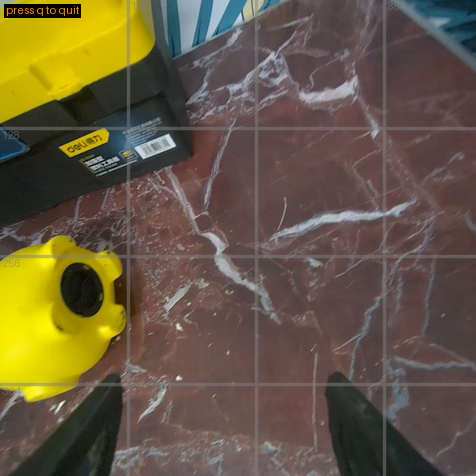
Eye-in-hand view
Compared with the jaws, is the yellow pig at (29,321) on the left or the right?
left
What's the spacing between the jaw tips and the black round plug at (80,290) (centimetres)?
17.8
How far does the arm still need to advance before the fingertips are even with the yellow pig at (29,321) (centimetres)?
8.1
